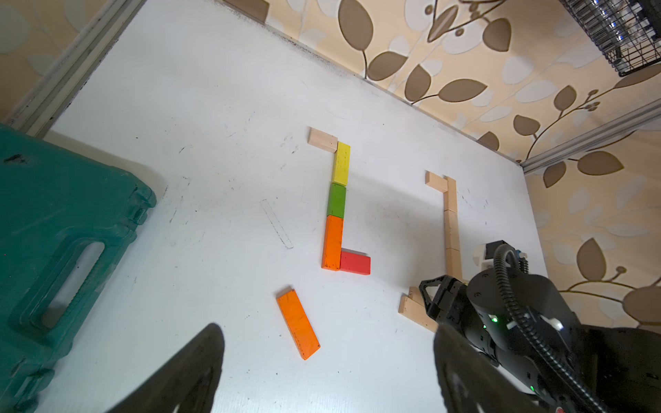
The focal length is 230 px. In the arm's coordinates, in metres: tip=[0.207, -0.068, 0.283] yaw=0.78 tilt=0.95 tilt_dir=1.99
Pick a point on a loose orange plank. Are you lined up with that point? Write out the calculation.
Loose orange plank: at (297, 323)
Spot straight below the gripper: (244, 318)
Offset right in the picture ≈ 0.076 m
Offset up in the picture ≈ -0.008 m
Picture right, in the arm's axes = (cos(yaw), sin(yaw)) = (cos(0.78), sin(0.78)) = (0.711, 0.703)
Picture up, in the arm's axes = (-sin(yaw), cos(yaw)) = (-0.703, 0.711)
Move = offset right × picture right + offset up × picture up = 0.076 × (0.711, 0.703) + (-0.008) × (-0.703, 0.711) = (0.060, 0.048) m
Target = tip + move = (0.207, -0.068) + (0.060, 0.048) = (0.267, -0.020) m
Length of the move = √(0.060² + 0.048²) = 0.077 m
Lined up (within 0.02 m)? 0.077 ≥ 0.02, so no
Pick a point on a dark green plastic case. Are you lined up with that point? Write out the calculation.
Dark green plastic case: at (64, 232)
Spot straight below the gripper: (244, 318)
Offset right in the picture ≈ -0.191 m
Offset up in the picture ≈ 0.078 m
Picture right, in the arm's axes = (cos(yaw), sin(yaw)) = (cos(0.78), sin(0.78)) = (0.711, 0.703)
Picture up, in the arm's axes = (-sin(yaw), cos(yaw)) = (-0.703, 0.711)
Move = offset right × picture right + offset up × picture up = -0.191 × (0.711, 0.703) + 0.078 × (-0.703, 0.711) = (-0.191, -0.079) m
Target = tip + move = (0.207, -0.068) + (-0.191, -0.079) = (0.016, -0.147) m
Length of the move = √((-0.191)² + (-0.079)²) = 0.207 m
Lined up (within 0.02 m)? 0.207 ≥ 0.02, so no
